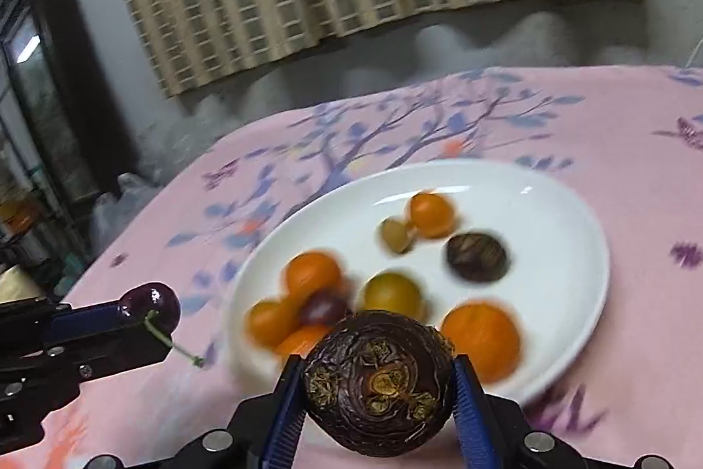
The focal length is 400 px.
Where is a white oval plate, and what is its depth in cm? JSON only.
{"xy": [557, 280], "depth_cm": 22.8}
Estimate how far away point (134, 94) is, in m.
1.261
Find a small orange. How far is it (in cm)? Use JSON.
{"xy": [481, 330], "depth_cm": 18.4}
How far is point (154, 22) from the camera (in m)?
0.969
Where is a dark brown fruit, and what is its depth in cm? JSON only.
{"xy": [379, 377], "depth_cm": 10.3}
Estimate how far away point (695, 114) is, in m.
0.333
